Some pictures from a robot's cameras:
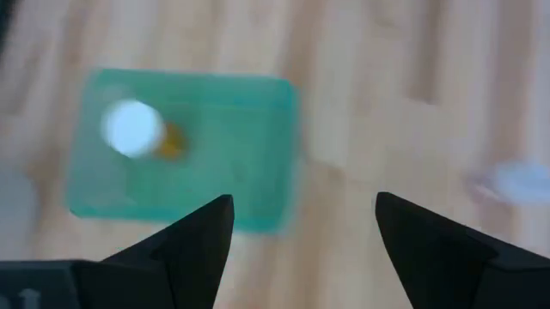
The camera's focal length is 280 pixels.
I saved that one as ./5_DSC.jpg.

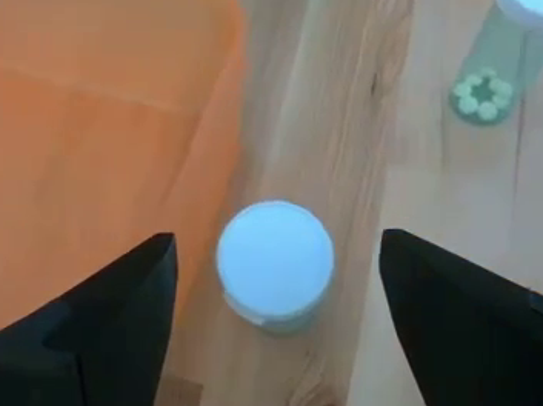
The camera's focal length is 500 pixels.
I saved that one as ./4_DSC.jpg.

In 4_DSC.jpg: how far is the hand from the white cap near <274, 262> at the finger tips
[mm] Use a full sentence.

From the fingertips, the distance to the white cap near <274, 262> comes to 2 millimeters.

